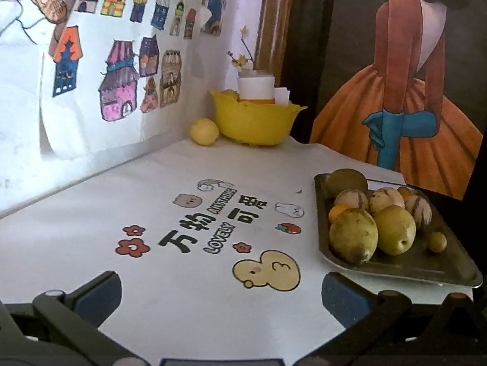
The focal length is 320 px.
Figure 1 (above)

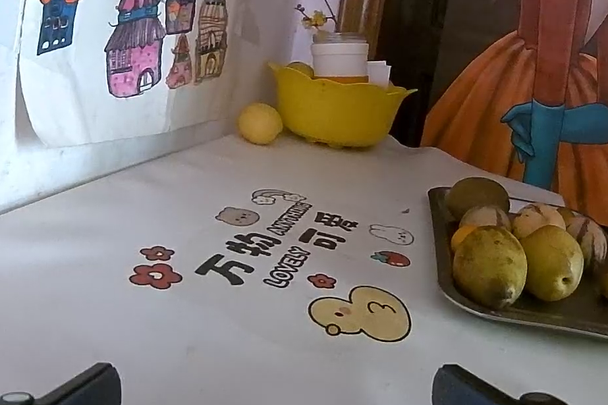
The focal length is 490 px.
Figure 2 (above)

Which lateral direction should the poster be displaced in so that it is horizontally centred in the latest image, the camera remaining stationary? Right
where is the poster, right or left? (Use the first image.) Right
